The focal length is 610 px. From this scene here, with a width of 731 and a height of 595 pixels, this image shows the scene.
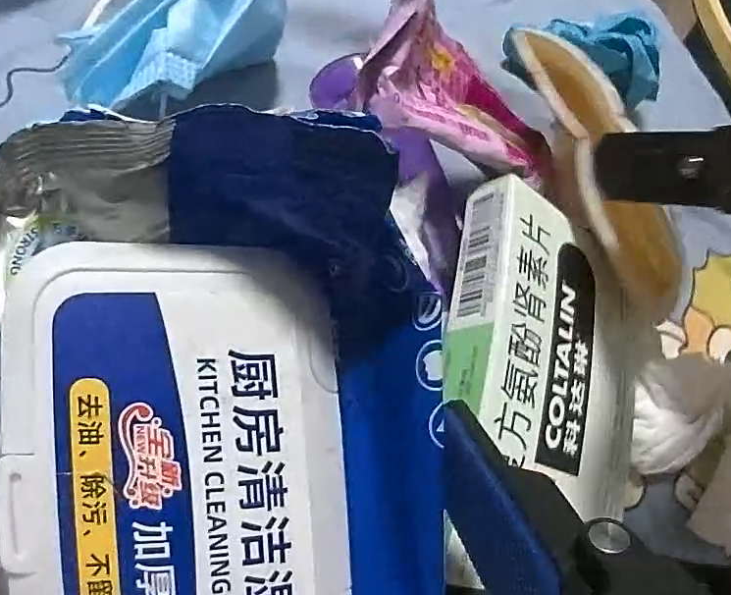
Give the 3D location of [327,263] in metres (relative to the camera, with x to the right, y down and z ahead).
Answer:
(-0.007, -0.006, 0.114)

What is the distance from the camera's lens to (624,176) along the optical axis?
0.502ft

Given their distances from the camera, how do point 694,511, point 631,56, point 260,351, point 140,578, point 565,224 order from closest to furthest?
point 140,578 < point 260,351 < point 565,224 < point 694,511 < point 631,56

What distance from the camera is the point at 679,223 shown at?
246mm

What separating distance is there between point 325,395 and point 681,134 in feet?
0.360

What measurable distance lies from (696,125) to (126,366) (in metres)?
0.306

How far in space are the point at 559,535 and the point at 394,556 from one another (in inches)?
1.41

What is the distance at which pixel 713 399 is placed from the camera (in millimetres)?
193

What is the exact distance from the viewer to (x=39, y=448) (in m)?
0.085

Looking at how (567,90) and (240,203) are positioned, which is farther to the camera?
(567,90)

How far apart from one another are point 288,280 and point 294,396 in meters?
0.022

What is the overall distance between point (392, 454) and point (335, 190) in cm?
5.0

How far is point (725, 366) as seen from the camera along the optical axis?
19.6cm

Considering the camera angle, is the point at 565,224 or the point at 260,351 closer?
the point at 260,351

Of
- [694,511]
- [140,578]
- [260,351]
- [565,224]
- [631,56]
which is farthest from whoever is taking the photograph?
[631,56]

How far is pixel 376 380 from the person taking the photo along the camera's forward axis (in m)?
0.115

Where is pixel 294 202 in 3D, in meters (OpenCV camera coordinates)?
(-0.012, -0.017, 0.107)

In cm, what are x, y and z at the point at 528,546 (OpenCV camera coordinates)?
(2.6, 3.6, 8.3)

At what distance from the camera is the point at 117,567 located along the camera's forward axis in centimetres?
8.5

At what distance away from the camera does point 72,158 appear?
97 mm

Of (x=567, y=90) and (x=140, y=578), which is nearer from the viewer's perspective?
(x=140, y=578)

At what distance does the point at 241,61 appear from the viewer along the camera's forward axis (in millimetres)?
190

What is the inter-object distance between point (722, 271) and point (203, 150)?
244mm
